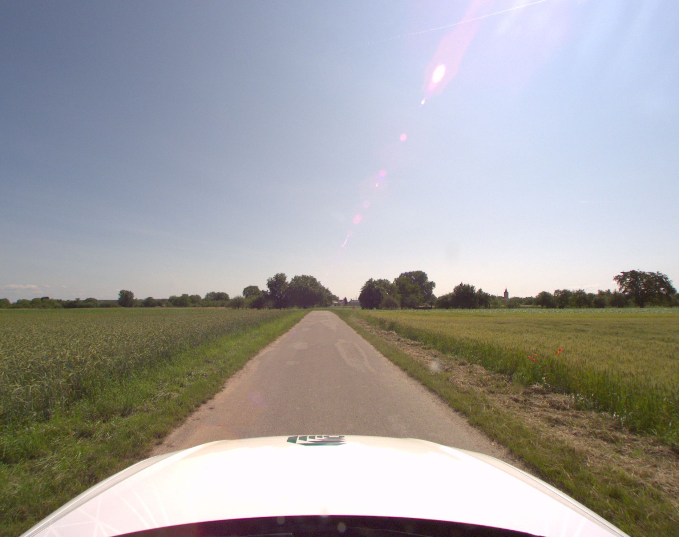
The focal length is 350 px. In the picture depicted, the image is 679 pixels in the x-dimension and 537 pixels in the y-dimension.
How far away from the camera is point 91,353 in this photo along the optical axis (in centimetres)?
623

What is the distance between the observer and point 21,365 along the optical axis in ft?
16.0

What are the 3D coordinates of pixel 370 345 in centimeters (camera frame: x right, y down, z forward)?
(105, 277, 1258)

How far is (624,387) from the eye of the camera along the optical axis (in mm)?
4718

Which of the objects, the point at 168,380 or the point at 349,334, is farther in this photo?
the point at 349,334

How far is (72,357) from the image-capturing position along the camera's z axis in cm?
533

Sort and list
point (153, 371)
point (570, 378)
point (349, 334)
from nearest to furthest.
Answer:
point (570, 378) < point (153, 371) < point (349, 334)

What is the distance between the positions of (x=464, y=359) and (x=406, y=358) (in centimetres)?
139

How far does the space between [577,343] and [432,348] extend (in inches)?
149

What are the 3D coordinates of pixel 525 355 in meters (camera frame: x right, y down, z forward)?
(3.58, 1.68, 7.03)

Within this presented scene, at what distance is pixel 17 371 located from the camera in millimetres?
4425

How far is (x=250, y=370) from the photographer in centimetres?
795

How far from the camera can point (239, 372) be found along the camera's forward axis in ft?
25.5

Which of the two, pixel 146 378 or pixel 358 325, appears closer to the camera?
pixel 146 378

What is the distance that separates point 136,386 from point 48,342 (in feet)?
12.5

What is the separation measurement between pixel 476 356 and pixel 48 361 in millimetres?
8539

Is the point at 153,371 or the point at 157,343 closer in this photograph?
the point at 153,371

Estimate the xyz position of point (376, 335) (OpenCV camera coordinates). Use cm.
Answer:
(155, 287, 1515)

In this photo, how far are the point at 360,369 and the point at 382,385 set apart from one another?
5.09ft

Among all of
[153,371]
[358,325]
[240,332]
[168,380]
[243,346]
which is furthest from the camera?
[358,325]

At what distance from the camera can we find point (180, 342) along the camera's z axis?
886cm

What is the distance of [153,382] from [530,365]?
6.84 meters

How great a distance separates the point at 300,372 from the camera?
25.3ft
